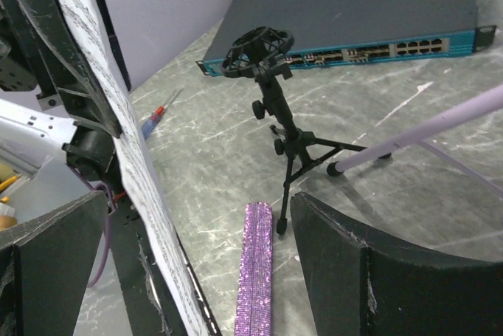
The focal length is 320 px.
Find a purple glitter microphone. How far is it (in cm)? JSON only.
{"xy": [254, 269], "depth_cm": 38.4}
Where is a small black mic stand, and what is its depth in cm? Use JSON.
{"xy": [275, 108], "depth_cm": 35.0}
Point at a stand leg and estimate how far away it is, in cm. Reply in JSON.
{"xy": [438, 122], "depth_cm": 23.4}
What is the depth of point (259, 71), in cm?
32.4
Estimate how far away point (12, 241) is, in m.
0.084
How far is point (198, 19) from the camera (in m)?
0.796
